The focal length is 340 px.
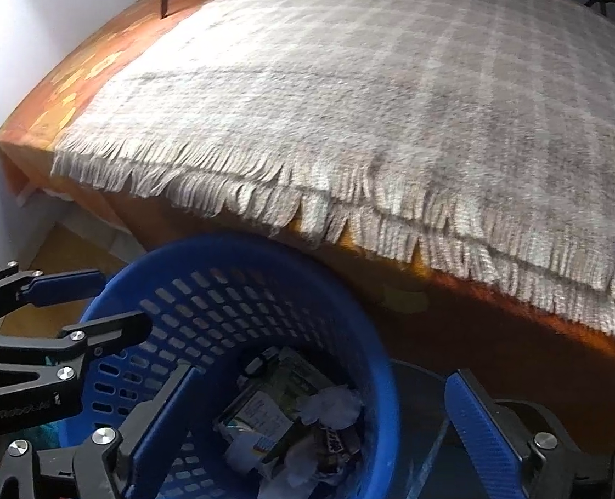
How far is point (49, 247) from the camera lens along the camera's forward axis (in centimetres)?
65.2

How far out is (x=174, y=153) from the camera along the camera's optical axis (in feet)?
0.658

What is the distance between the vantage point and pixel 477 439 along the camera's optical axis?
7.7 cm

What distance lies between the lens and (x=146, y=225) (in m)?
0.291

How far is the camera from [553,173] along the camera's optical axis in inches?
5.81

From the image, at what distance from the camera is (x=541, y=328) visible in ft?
0.392

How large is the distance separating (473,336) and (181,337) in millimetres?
262

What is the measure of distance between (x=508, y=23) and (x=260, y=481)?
22.27 inches

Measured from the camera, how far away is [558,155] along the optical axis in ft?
0.495

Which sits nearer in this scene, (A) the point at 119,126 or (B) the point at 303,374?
(A) the point at 119,126

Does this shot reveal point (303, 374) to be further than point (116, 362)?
Yes

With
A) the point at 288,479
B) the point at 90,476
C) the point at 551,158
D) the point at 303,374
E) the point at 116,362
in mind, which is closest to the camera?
the point at 90,476

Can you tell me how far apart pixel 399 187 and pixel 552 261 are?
0.271 feet

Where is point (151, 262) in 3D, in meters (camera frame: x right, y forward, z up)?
(-0.115, 0.230, -0.008)

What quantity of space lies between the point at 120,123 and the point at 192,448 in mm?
342

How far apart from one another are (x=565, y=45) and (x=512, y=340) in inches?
11.96

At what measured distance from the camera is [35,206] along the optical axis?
0.627 meters

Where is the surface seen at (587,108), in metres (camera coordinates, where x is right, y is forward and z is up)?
(0.200, 0.166, 0.109)

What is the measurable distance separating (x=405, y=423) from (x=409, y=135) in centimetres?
32.1

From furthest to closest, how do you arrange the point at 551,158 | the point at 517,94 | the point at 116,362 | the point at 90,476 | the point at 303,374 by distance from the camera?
the point at 303,374
the point at 116,362
the point at 517,94
the point at 551,158
the point at 90,476

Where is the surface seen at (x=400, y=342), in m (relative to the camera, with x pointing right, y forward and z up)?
(0.067, 0.230, -0.066)

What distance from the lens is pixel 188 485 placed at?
258 mm

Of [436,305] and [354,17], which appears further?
[354,17]
